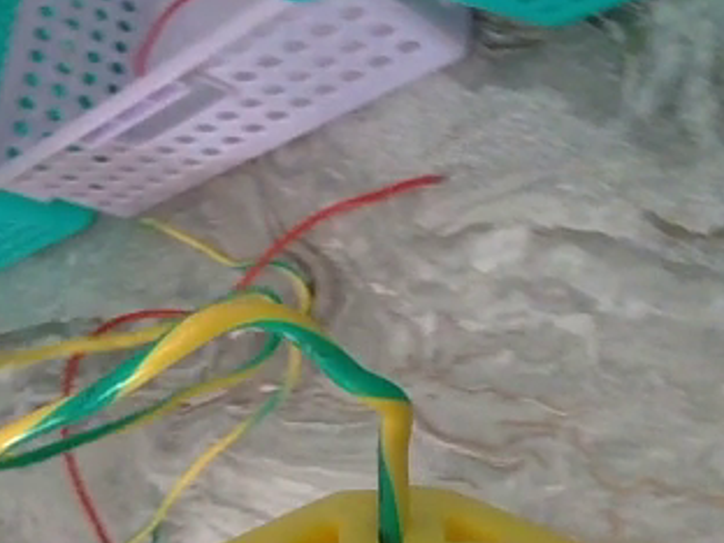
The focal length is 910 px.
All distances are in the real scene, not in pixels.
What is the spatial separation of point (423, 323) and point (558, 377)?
0.197 feet

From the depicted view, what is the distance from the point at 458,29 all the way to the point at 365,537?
278 millimetres

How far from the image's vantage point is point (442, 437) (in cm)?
30.1

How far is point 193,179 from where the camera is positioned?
17.22 inches

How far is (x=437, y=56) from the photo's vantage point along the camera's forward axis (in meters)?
0.34

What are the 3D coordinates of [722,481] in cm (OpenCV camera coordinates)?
(9.2, 5.3, 23.3)

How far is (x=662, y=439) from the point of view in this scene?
248 millimetres

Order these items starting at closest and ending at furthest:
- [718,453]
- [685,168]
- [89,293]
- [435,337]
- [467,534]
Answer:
[467,534] < [718,453] < [685,168] < [435,337] < [89,293]

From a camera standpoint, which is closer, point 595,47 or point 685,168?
point 685,168

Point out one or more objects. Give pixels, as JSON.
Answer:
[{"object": "green-and-yellow cable", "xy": [193, 339]}]

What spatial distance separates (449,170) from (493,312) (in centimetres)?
6.2

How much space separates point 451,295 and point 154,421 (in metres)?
0.17

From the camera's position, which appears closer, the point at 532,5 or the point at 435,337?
the point at 532,5

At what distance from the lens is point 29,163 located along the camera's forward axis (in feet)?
1.32

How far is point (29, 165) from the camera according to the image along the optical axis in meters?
0.40

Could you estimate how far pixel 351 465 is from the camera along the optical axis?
0.33 meters

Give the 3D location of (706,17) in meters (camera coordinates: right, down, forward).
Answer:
(0.107, -0.079, 0.273)

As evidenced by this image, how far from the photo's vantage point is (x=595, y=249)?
279 millimetres
